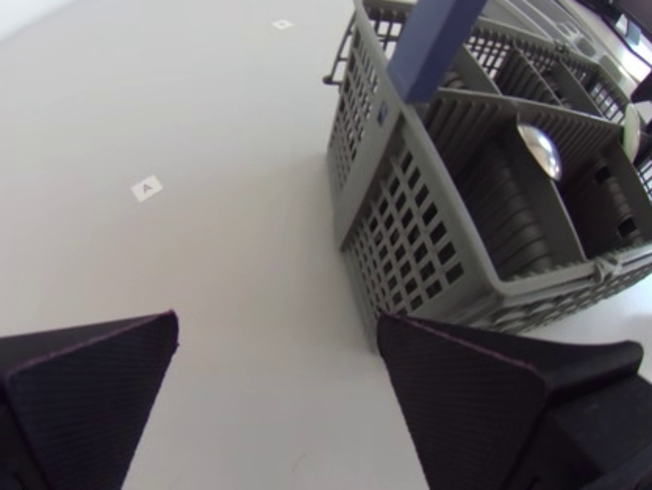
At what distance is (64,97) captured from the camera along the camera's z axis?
9.07 inches

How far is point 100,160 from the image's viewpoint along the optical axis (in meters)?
0.210

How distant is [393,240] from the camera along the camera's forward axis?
0.154 metres

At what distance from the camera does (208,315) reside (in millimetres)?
182

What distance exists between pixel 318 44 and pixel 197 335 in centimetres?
28.4

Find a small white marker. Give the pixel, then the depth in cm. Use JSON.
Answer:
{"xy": [149, 185], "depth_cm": 20.9}

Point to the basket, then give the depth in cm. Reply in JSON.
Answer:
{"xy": [496, 208], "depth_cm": 16.7}

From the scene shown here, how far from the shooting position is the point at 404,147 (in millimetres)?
131

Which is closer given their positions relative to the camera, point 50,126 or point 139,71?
point 50,126

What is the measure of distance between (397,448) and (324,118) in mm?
231

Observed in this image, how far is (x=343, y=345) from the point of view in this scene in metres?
0.189

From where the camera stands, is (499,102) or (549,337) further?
(549,337)

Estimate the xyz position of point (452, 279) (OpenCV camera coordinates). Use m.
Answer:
(0.042, 0.011, 0.112)

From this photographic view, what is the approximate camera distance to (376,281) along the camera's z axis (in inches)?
6.84

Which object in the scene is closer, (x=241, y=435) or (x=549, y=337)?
(x=241, y=435)

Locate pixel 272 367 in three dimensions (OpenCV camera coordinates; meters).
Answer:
(-0.027, 0.064, 0.177)

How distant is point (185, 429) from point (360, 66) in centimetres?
20.1

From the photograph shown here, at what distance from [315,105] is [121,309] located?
204 millimetres

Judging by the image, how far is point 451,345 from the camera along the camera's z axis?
0.073 m
